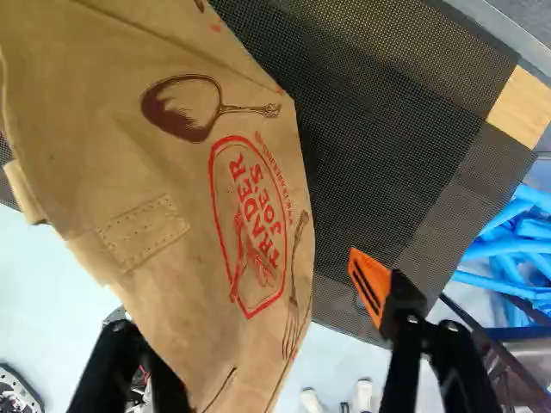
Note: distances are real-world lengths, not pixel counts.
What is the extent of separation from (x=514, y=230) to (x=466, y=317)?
0.502 m

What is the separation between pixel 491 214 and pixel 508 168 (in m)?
0.093

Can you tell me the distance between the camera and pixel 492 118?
350 mm

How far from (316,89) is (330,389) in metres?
1.883

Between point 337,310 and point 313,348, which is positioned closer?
point 337,310

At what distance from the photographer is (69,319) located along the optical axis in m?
1.250

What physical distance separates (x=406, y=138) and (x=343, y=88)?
0.143 meters

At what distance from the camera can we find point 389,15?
0.308 m

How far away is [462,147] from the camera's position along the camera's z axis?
1.197 feet

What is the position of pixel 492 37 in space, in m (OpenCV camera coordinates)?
(0.346, -0.295, 0.314)

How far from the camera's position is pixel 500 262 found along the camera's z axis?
1027 mm

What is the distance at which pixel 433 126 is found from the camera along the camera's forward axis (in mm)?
355

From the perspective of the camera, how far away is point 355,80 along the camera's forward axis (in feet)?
1.100

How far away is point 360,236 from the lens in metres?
0.417

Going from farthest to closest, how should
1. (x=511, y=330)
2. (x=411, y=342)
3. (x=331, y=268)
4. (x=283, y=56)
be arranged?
(x=511, y=330) > (x=331, y=268) > (x=283, y=56) > (x=411, y=342)

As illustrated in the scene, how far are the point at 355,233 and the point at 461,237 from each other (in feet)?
0.733

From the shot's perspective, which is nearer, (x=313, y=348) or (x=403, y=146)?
(x=403, y=146)

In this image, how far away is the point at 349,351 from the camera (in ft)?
4.553

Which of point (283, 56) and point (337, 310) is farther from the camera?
point (337, 310)

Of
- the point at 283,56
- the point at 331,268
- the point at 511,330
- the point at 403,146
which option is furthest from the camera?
the point at 511,330

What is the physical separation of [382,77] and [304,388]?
1846 millimetres

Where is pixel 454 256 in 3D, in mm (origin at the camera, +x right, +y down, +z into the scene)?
(363, 88, 430)

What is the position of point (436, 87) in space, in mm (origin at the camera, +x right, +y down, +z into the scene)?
(257, -216, 337)
